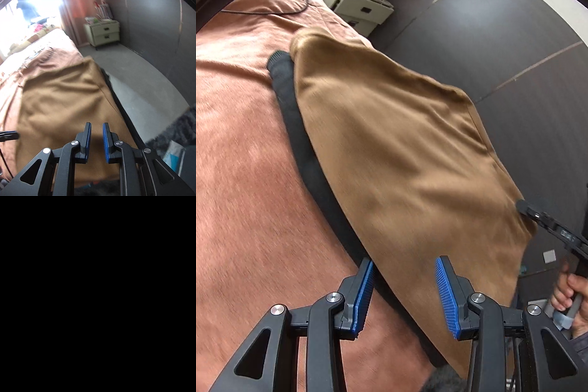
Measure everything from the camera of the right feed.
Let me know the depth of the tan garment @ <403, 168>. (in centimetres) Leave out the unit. 13.5
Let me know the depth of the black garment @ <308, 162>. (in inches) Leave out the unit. 4.7
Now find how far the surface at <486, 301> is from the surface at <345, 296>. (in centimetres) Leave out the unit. 6.3
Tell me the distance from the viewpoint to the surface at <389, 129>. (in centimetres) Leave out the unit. 14.3
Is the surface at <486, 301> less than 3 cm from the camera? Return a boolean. false
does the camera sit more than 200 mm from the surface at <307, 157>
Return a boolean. false
